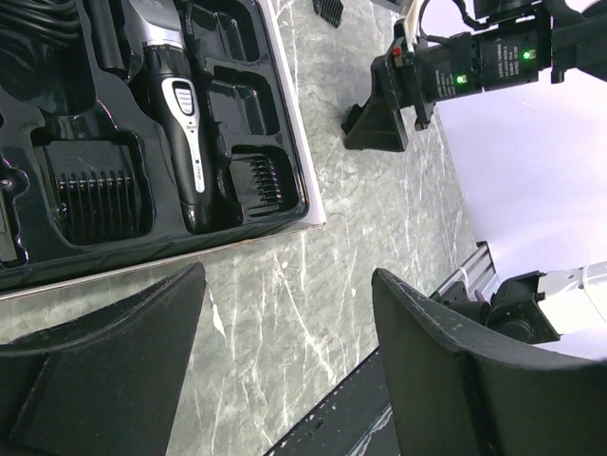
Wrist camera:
Horizontal alignment with the black toothed comb guard located at (100, 195) requires moving which way, left or right?
Left.
